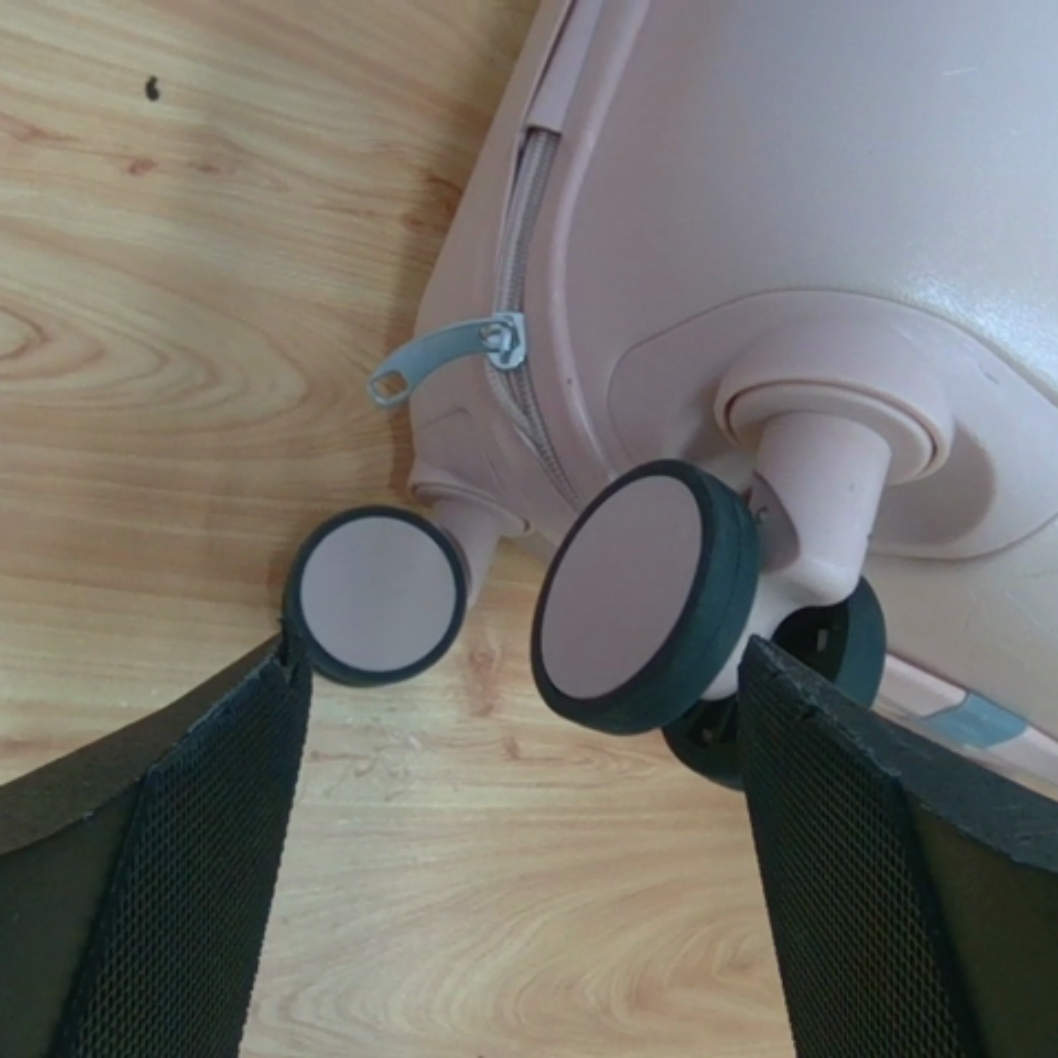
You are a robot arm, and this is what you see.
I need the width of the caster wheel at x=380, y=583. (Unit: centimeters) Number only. 5.5
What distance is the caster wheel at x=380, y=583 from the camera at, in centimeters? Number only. 29.0
